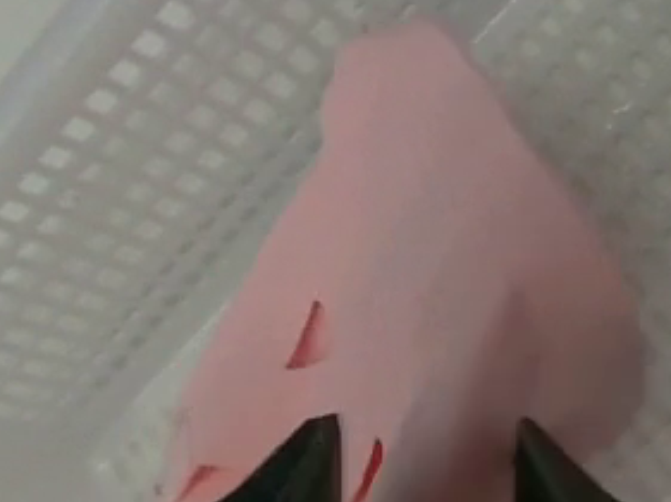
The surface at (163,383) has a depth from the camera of 35.2 cm.
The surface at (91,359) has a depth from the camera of 32.9 cm.
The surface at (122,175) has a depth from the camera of 28.0 cm.
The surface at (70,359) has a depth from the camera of 32.3 cm.
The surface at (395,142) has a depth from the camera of 17.1 cm.
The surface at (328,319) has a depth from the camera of 16.8 cm.
